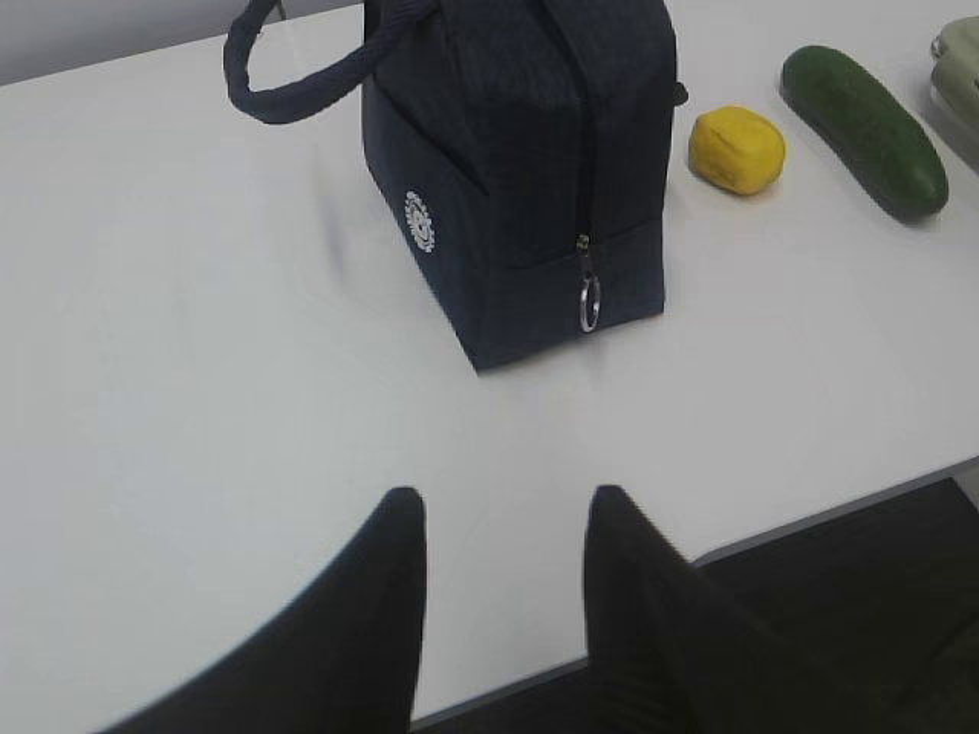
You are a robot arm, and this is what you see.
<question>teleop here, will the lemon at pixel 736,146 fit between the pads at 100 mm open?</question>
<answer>yes</answer>
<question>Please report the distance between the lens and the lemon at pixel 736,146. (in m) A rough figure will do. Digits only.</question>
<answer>0.51</answer>
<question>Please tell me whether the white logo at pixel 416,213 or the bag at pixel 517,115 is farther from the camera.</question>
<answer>white logo</answer>
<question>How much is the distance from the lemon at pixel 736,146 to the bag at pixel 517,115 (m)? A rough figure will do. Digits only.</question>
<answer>0.23</answer>
